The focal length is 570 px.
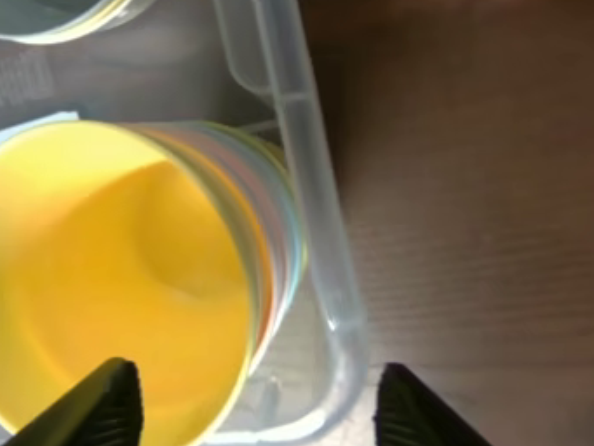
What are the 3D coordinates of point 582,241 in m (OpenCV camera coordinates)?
(0.124, 0.008, 0.258)

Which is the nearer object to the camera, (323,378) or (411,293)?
(323,378)

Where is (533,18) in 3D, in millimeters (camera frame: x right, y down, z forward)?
(100, -87, 244)

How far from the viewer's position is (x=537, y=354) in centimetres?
27.0

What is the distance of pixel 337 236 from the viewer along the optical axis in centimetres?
14.4

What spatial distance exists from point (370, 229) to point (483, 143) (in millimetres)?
63

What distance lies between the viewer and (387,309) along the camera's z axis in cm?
27.7

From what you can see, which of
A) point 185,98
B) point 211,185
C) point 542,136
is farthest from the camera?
point 185,98

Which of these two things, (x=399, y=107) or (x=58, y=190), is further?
(x=399, y=107)

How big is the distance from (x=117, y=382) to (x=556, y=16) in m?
0.235

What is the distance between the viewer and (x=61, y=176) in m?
0.147

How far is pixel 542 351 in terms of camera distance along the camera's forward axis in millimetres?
269

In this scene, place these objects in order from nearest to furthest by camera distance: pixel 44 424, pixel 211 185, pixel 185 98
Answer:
pixel 44 424, pixel 211 185, pixel 185 98

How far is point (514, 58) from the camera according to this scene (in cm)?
24.8

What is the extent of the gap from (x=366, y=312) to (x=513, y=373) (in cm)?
7.2

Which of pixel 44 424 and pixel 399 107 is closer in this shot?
pixel 44 424

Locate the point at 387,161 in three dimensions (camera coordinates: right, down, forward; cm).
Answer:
(4.1, -2.9, 26.5)

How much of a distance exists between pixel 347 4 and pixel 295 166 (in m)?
0.148

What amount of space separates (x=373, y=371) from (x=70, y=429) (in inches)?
8.92

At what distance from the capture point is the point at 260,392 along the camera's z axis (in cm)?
14.9

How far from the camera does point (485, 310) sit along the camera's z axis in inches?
10.63

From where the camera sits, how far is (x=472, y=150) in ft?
0.846

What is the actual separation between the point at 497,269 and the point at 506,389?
0.190 ft
